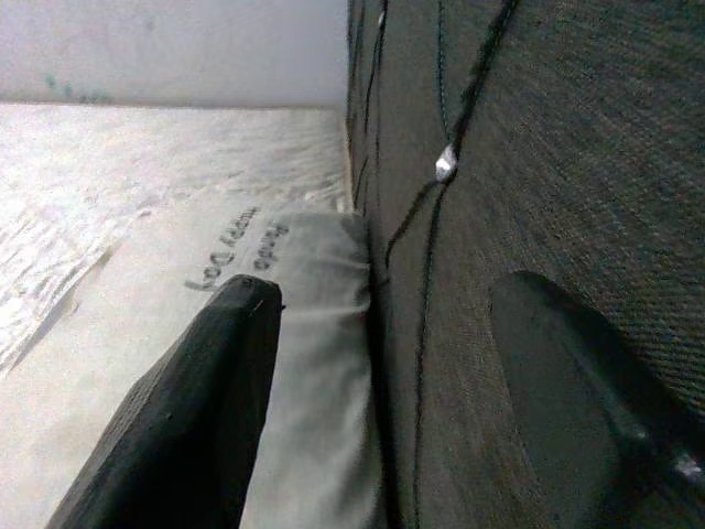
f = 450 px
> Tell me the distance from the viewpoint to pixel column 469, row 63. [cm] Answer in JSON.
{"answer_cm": 17.5}
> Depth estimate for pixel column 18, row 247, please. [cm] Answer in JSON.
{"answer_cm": 70.2}
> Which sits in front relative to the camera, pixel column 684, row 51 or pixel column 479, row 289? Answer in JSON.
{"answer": "pixel column 684, row 51"}
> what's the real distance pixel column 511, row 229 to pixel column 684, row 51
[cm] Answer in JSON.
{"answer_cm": 6.6}
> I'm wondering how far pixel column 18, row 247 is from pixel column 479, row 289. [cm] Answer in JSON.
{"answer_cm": 79.1}
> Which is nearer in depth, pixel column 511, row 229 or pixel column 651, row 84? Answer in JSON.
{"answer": "pixel column 651, row 84"}
